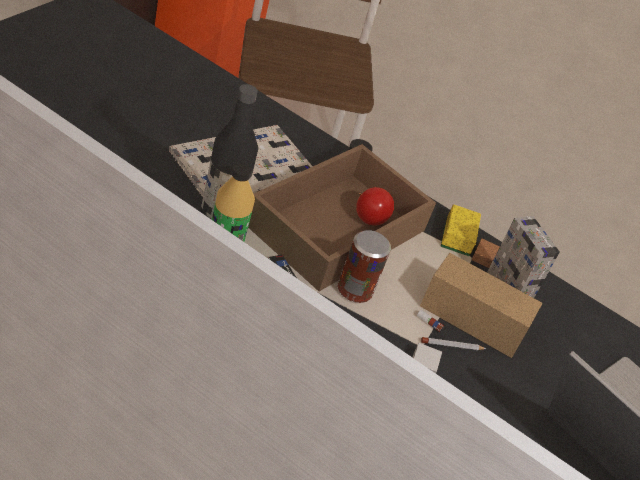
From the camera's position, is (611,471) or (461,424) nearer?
(461,424)

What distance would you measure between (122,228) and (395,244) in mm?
727

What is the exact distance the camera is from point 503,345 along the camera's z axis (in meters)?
1.654

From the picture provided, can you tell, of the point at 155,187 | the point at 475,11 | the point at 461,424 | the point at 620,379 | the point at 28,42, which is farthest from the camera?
the point at 475,11

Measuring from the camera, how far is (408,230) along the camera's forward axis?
179.5 cm

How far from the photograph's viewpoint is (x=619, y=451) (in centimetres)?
145.7

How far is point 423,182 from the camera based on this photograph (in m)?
3.562

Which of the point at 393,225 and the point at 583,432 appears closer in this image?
the point at 583,432

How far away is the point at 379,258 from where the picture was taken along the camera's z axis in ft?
5.229

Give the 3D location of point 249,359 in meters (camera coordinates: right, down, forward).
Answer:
(-0.086, 0.146, 1.155)

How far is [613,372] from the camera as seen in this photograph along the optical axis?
167.9 centimetres

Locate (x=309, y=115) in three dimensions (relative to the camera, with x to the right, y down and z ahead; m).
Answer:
(-0.041, -0.487, 3.704)

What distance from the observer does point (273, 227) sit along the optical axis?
169.2cm

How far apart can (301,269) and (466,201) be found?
195.6 centimetres

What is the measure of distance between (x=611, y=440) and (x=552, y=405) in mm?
124

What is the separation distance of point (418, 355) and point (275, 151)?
1.837ft

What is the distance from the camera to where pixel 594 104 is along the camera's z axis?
428.1cm
